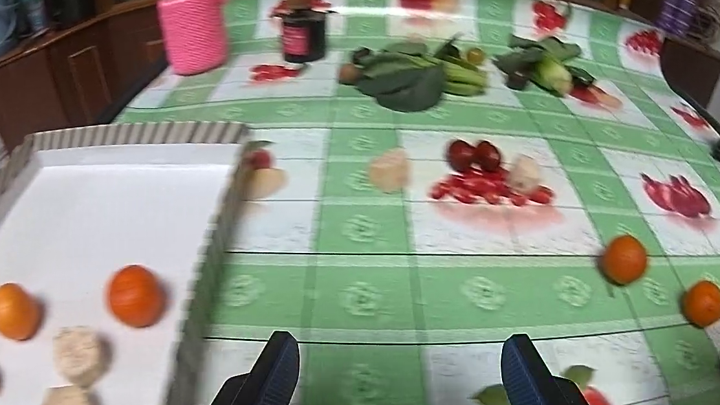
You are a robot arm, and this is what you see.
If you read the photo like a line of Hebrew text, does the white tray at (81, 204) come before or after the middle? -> after
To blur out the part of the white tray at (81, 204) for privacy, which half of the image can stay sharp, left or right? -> right
